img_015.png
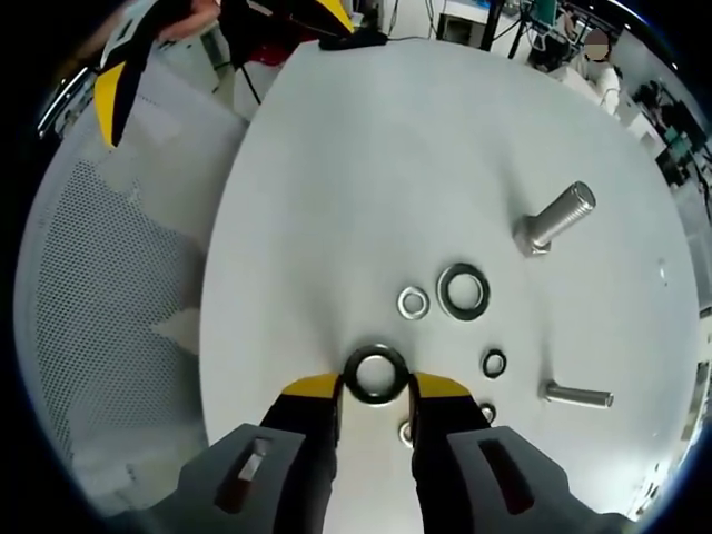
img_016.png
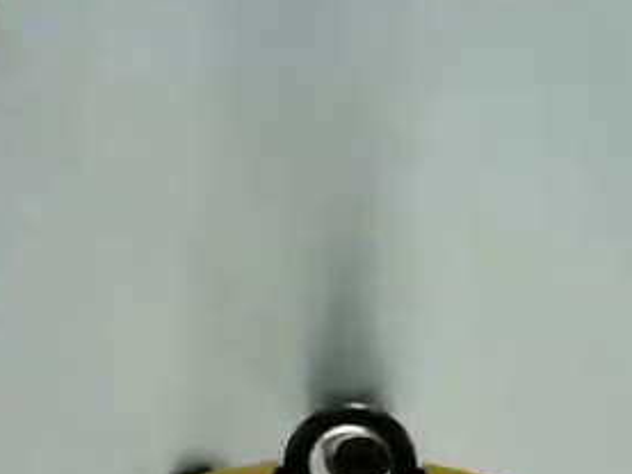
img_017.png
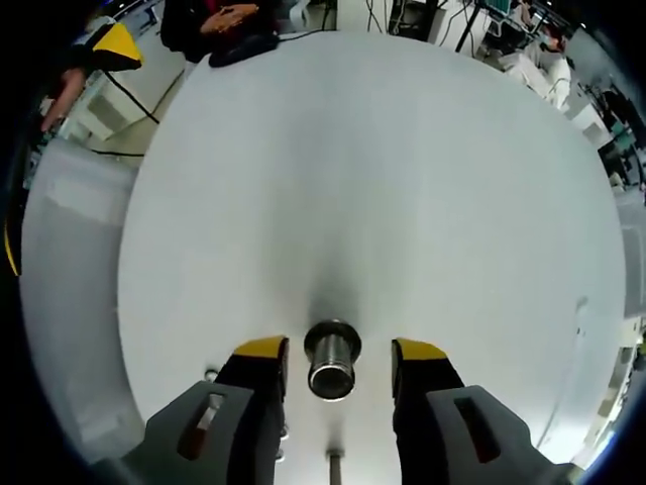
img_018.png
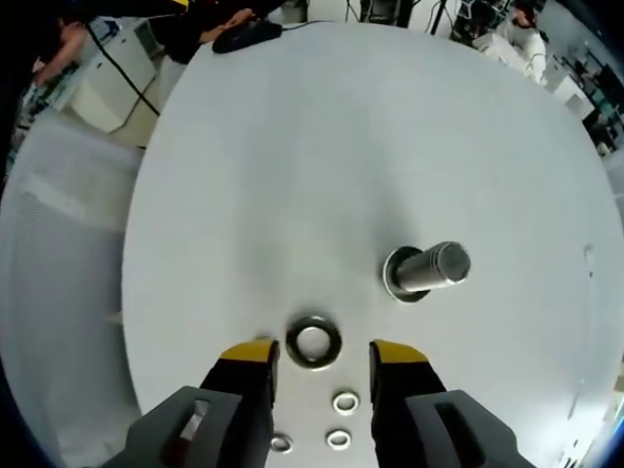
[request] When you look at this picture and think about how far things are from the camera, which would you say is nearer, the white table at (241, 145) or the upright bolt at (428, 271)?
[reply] The upright bolt
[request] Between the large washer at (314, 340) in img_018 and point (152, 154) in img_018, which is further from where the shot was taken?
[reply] Point (152, 154) in img_018
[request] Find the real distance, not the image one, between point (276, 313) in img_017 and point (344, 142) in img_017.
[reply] 0.141 m
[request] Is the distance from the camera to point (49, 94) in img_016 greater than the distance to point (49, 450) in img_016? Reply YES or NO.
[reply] YES
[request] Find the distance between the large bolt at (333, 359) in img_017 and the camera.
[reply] 0.076 m
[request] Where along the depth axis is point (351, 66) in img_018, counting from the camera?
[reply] 0.207 m
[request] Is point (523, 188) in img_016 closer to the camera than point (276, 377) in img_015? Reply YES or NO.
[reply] NO
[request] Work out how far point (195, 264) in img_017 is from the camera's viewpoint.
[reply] 0.145 m
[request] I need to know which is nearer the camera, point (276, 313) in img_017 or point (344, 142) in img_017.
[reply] Point (276, 313) in img_017
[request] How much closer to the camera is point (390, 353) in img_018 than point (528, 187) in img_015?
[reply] 0.073 m
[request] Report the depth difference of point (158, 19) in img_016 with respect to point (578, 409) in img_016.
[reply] 0.053 m
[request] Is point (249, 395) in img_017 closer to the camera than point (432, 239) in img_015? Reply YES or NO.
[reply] YES
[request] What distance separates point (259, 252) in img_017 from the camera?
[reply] 0.145 m
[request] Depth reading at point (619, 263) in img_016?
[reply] 0.193 m
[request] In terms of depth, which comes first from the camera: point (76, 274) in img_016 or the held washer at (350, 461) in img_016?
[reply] The held washer at (350, 461) in img_016
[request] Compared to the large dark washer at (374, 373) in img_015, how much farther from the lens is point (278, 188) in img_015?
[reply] 0.037 m
